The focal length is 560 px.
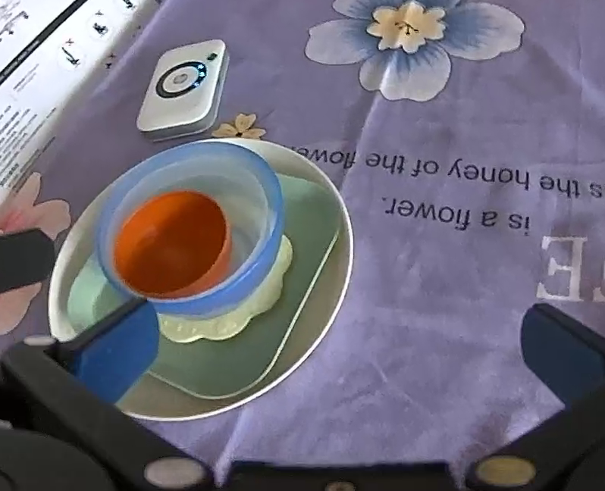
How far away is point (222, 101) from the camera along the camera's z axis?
0.416 m

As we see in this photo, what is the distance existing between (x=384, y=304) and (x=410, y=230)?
49 millimetres

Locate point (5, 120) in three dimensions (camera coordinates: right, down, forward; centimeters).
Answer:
(-27.0, -10.5, 44.9)

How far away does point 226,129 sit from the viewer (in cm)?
39.7

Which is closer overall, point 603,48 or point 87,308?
point 87,308

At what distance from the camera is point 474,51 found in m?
0.387

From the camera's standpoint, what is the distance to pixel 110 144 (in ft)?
1.379

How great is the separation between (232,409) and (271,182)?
0.119 metres

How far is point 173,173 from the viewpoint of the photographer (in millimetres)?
312

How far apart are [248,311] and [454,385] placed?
112 millimetres

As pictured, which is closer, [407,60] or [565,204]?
[565,204]

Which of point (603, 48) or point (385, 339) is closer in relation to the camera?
point (385, 339)

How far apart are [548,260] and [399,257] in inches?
3.25

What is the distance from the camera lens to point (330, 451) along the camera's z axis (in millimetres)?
257

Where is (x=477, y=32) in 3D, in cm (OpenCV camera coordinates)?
(13.6, -16.4, 39.9)

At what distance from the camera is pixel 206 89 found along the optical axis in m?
0.404

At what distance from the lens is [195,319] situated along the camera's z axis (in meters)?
0.296
